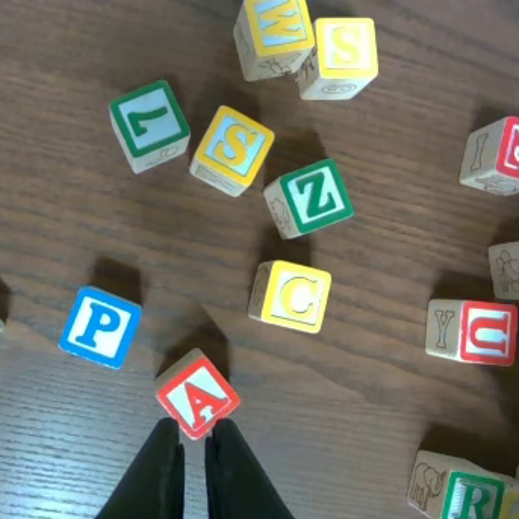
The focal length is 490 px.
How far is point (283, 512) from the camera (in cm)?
6.1
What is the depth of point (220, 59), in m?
0.26
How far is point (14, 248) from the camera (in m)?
0.25
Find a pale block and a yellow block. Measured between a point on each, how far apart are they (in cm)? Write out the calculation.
Pale block: at (341, 67), depth: about 23.8 cm
Yellow block: at (347, 35), depth: about 23.9 cm
Difference across the image: about 1.6 cm
Depth difference = 23.9 - 23.8 = 0.1 cm
Total distance = sqrt(difference across the image^2 + depth difference^2) = sqrt(1.6^2 + 0.1^2) = 1.6 cm
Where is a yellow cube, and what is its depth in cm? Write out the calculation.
Position in the image: (289, 292)
Edges: (283, 325), (297, 265)
Apparent span = sqrt((297 - 283)^2 + (325 - 265)^2) = 62 px
Physical span: about 2.9 cm
Depth = focal length * physical span / apparent span = 490 * 2.9 / 62 = 22.9 cm
